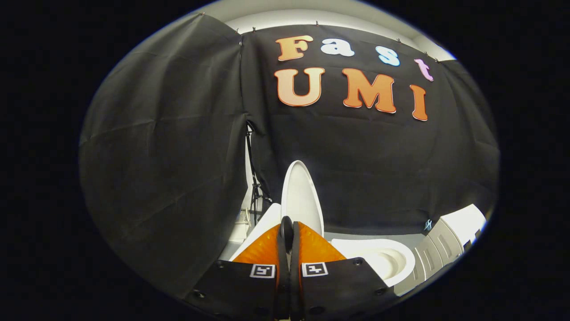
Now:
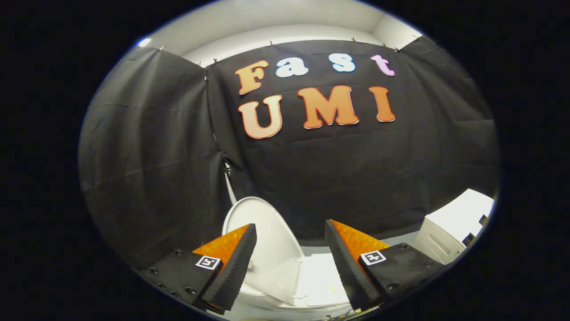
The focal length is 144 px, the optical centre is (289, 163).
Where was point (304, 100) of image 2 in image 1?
[348, 78]
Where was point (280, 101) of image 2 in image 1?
[322, 74]
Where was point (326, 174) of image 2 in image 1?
[353, 156]
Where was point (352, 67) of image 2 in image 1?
[397, 63]
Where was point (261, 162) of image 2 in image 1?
[288, 132]
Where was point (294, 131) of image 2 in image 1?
[332, 106]
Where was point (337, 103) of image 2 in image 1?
[379, 90]
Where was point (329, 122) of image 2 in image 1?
[369, 105]
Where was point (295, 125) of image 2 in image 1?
[332, 101]
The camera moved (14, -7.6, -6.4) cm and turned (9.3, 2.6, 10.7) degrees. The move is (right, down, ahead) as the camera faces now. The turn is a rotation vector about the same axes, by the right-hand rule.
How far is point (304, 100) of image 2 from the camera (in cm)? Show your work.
In image 1: (348, 78)
Lens distortion: too large to triangulate
Depth ≈ 94.2 cm
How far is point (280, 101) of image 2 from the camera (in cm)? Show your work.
In image 1: (322, 74)
Lens distortion: too large to triangulate
Depth ≈ 97.6 cm
